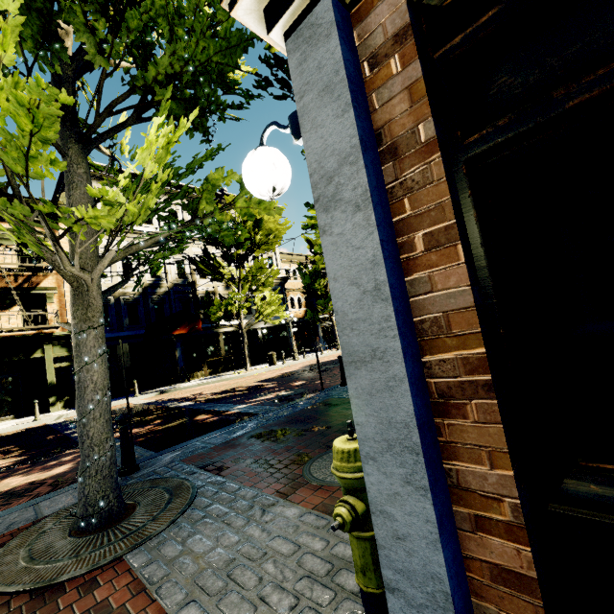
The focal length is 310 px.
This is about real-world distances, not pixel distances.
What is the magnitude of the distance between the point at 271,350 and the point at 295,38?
25070 millimetres

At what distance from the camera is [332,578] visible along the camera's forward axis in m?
1.99

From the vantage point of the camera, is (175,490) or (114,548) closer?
(114,548)

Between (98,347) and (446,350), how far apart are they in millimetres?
3675

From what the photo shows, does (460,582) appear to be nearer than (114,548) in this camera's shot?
Yes

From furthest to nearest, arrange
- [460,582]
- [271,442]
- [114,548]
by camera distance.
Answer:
[271,442]
[114,548]
[460,582]

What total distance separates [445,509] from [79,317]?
3.84m

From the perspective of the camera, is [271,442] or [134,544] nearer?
[134,544]

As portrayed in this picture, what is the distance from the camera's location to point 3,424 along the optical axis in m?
13.8

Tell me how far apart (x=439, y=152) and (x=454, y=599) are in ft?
5.62

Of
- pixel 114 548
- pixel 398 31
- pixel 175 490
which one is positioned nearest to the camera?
pixel 398 31

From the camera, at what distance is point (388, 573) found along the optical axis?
1.32 meters

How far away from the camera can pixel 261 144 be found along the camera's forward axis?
193 centimetres

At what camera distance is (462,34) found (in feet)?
4.17

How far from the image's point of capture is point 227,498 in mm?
3322

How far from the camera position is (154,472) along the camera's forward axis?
14.8 ft

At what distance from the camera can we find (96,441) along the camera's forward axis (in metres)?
3.30

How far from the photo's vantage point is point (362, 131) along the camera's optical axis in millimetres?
1340

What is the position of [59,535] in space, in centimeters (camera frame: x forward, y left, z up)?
(313, 253, -233)

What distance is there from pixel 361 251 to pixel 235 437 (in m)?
5.27

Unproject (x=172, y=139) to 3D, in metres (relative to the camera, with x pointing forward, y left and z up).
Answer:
(2.36, 1.04, 1.29)

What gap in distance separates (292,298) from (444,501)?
28.3m

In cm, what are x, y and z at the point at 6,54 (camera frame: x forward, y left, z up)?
(184, 180, 151)
